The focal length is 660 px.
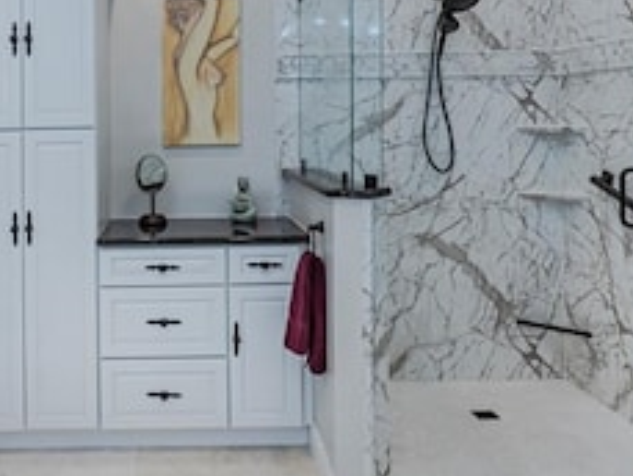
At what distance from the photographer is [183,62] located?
3.30 m

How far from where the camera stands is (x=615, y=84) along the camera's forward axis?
129 inches

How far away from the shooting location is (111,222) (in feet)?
10.7

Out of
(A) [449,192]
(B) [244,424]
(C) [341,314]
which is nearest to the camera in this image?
(C) [341,314]

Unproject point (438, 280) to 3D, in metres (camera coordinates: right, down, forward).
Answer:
(0.56, 0.18, 3.70)

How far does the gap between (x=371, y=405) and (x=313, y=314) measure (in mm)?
388

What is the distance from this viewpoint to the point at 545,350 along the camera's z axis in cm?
380

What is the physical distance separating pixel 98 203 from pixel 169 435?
1063 mm

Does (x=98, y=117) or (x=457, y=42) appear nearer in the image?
(x=98, y=117)

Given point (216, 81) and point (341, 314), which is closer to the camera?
point (341, 314)

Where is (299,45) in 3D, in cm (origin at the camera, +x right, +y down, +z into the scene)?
(-11, -101, 341)

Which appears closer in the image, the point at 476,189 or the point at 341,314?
the point at 341,314

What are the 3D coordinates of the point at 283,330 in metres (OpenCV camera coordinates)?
(-0.18, 0.37, 3.02)

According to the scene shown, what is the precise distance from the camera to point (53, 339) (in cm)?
281

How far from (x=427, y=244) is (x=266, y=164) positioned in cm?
91

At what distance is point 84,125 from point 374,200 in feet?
4.09

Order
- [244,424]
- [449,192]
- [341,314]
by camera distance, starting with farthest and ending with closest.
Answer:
1. [449,192]
2. [244,424]
3. [341,314]

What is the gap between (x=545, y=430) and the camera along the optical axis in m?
3.25

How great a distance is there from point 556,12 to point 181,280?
2305 mm

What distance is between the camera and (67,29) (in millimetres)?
2602

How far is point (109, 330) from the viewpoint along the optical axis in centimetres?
286

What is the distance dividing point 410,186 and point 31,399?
6.87ft

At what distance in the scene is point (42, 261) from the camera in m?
2.75
